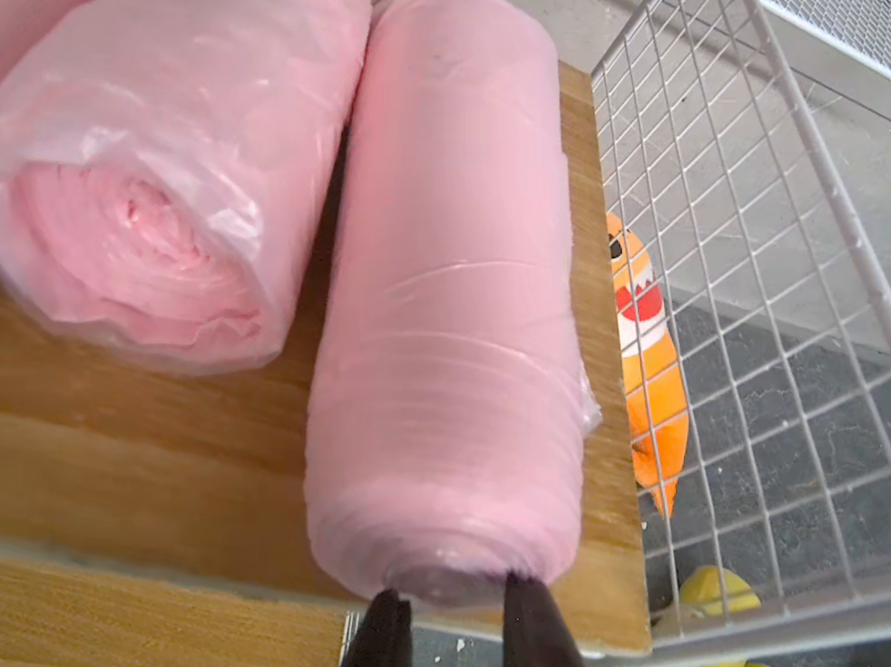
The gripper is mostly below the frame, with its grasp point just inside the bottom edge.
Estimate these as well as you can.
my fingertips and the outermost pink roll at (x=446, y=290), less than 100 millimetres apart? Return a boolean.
True
